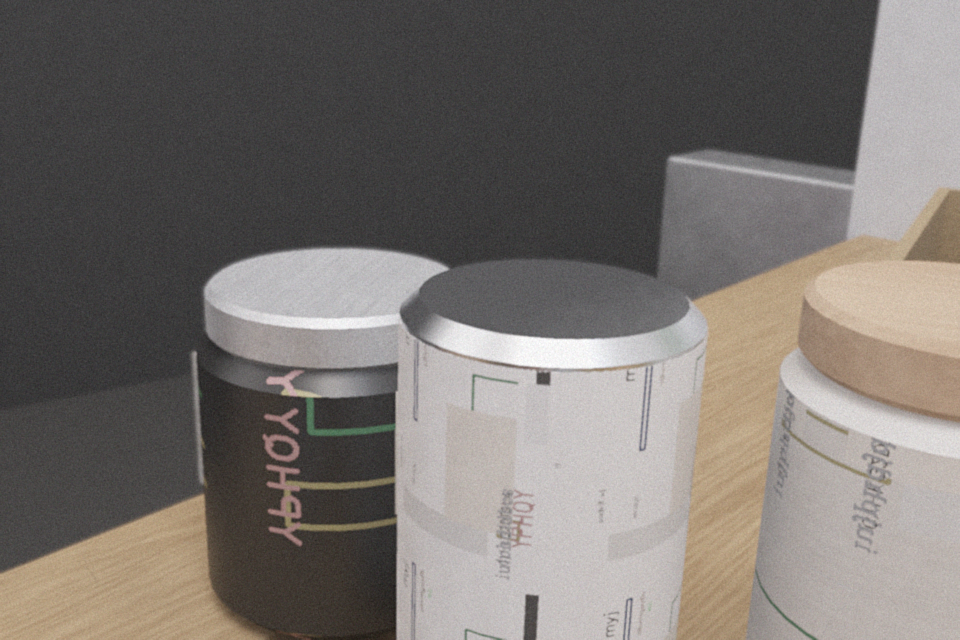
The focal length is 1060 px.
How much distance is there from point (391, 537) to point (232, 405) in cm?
5.8

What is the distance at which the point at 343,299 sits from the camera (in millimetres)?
295

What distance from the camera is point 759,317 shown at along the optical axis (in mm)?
615

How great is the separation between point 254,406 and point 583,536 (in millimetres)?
112

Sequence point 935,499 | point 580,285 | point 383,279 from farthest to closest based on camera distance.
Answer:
point 383,279, point 580,285, point 935,499

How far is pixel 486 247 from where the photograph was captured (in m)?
2.939

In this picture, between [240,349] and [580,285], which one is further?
[240,349]

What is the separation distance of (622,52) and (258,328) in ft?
9.465

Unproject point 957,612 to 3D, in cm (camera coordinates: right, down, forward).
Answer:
(9.0, 5.5, 20.2)

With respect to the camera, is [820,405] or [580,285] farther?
[580,285]

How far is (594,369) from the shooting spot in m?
0.199

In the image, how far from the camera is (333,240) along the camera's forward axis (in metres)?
2.656

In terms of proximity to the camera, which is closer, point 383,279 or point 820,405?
point 820,405

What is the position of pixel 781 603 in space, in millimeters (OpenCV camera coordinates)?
(65, 61, 229)

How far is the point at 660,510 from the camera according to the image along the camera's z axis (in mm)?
218

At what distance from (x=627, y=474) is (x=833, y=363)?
0.046 meters

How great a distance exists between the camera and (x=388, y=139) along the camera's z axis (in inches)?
104.95

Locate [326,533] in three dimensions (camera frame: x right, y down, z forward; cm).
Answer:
(-4.2, 5.9, 29.3)

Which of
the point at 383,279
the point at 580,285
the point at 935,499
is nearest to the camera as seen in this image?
the point at 935,499

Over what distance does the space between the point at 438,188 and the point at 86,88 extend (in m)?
0.925

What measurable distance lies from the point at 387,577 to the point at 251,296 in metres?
0.088

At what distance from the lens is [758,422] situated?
1.547 ft

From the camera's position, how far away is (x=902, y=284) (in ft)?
0.748
